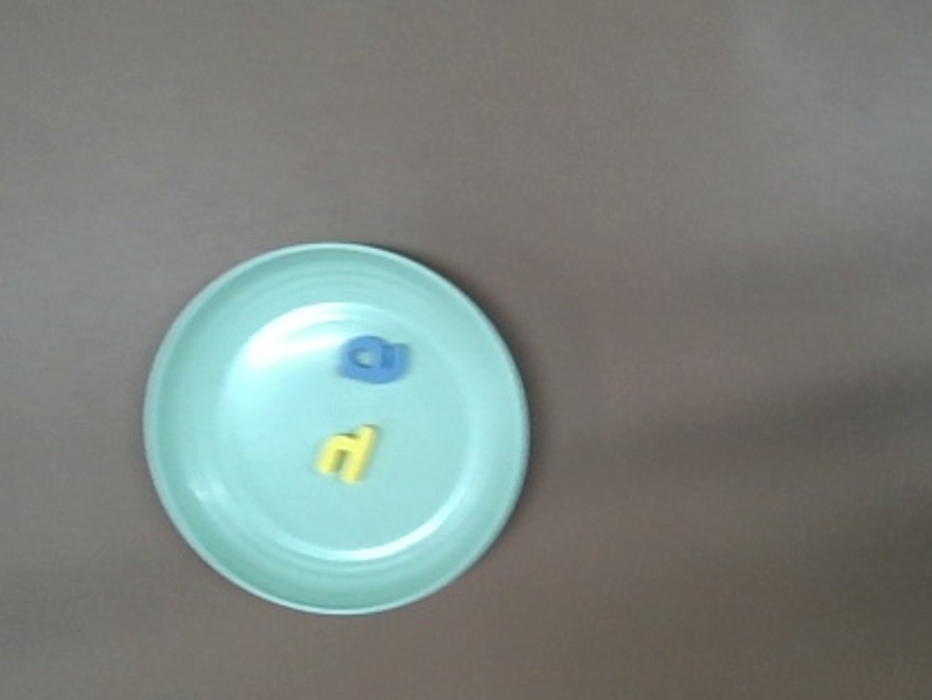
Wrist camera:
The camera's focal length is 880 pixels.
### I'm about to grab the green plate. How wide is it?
The green plate: about 7.9 in.

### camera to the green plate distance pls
It's 19.0 in away.

